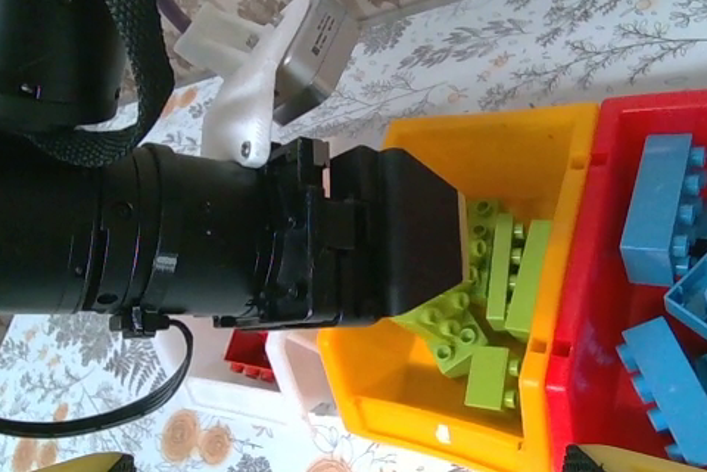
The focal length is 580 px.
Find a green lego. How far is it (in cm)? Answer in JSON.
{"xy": [520, 311], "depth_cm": 29.7}
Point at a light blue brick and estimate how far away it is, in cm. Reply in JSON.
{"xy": [667, 216], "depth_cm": 24.2}
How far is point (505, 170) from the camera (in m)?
0.34
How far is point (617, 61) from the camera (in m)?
0.37
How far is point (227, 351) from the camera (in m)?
0.41
